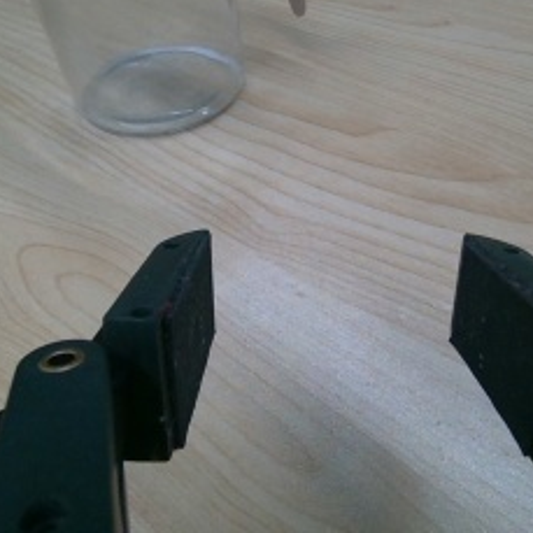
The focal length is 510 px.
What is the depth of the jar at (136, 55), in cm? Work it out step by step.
Physical size ~ 7.0 cm
Edge pixels: (57, 55), (240, 55)
Apparent size = 240 - 57 = 183 px
Distance from the camera = focal length * physical size / apparent size = 510 * 7.0 / 183 = 19.5 cm
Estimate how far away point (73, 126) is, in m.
0.221
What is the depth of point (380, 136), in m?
0.209
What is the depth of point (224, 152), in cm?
20.5
